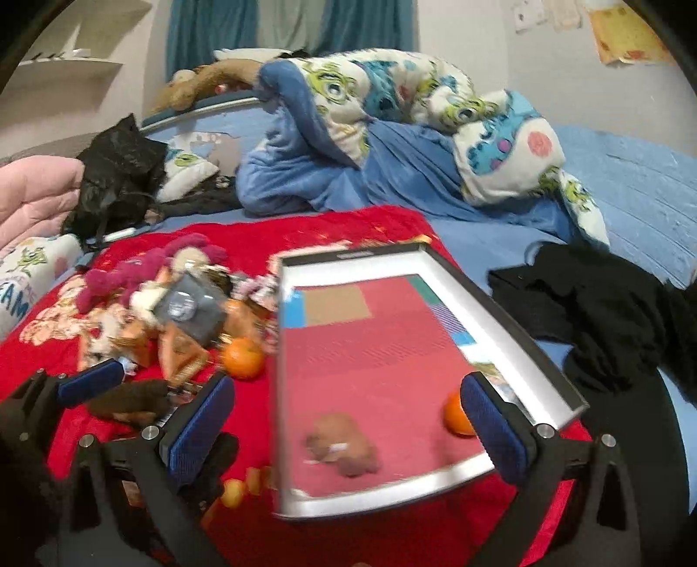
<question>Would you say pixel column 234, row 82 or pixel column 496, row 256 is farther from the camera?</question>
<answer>pixel column 234, row 82</answer>
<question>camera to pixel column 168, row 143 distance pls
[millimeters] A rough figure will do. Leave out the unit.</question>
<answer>1006</answer>
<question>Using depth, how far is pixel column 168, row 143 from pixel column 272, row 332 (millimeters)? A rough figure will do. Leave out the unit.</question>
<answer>1404</answer>
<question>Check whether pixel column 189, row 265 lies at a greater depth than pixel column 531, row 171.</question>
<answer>no</answer>
